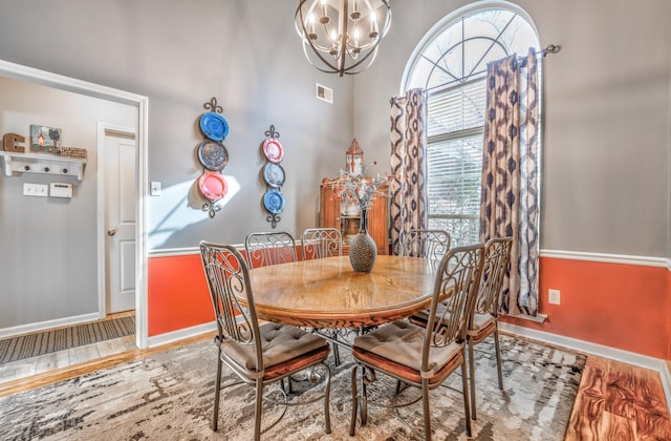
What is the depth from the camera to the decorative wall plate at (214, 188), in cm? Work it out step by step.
Opposite edges: (197, 186), (228, 186)
Actual size parallel to the image plane: about 29.1 cm
Size in the image = 228 - 197 = 31 px
Focal length: about 300 px
Depth = focal length * actual size / size in the image = 300 * 29.1 / 31 = 281.6 cm
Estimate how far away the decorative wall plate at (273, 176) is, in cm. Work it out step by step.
Opposite edges: (273, 163), (273, 187)
Actual size parallel to the image plane: about 27.6 cm
Size in the image = 187 - 163 = 24 px
Depth = focal length * actual size / size in the image = 300 * 27.6 / 24 = 345.0 cm
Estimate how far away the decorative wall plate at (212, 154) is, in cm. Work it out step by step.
Opposite edges: (197, 155), (228, 155)
Actual size parallel to the image plane: about 30.9 cm
Size in the image = 228 - 197 = 31 px
Depth = focal length * actual size / size in the image = 300 * 30.9 / 31 = 299.0 cm
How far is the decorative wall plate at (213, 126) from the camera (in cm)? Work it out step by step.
Opposite edges: (198, 126), (229, 126)
Actual size parallel to the image plane: about 29.6 cm
Size in the image = 229 - 198 = 31 px
Depth = focal length * actual size / size in the image = 300 * 29.6 / 31 = 286.5 cm
